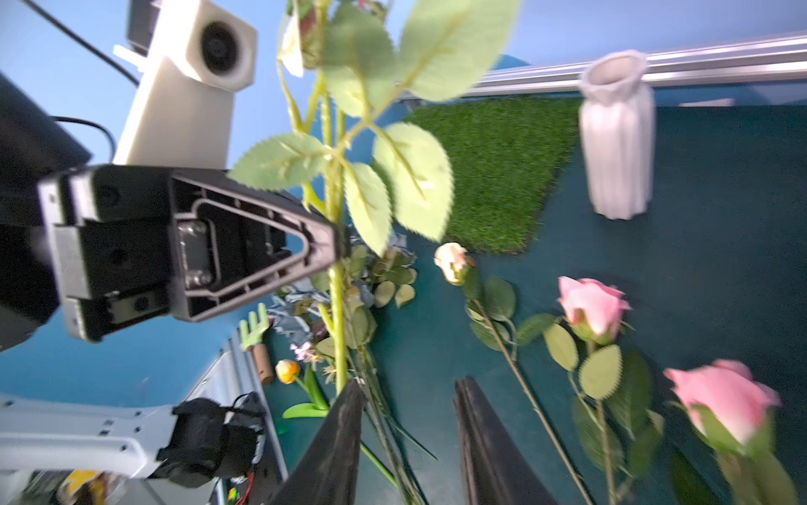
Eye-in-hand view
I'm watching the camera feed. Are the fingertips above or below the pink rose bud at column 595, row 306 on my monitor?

Below.

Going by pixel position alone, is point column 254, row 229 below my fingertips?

No.

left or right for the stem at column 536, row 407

Right.

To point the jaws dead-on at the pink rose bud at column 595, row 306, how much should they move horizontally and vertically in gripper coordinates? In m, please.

0.194 m to the right, 0.099 m down.

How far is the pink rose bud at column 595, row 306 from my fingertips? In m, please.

Approximately 0.275 m.

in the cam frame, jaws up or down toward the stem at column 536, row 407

Down.

